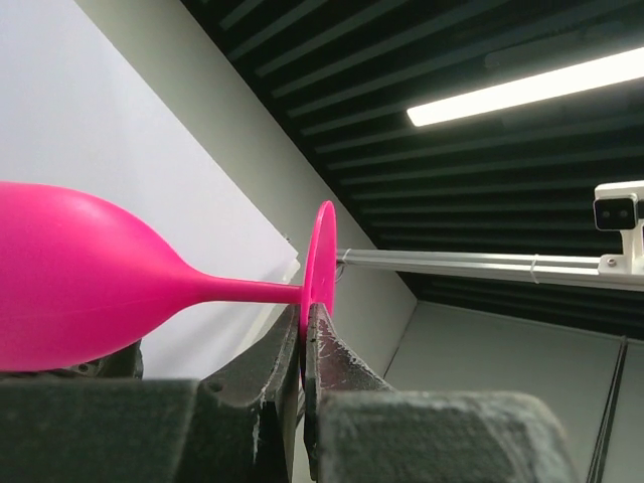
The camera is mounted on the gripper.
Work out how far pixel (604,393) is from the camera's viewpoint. Looks like 2200 mm.
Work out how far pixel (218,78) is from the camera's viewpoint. Looks like 2292 mm.
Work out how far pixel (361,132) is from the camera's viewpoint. Looks like 2382 mm.
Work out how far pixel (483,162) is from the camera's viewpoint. Looks like 2035 mm.
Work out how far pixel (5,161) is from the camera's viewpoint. Looks like 595 mm.
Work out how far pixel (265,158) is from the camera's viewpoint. Looks like 2511 mm.
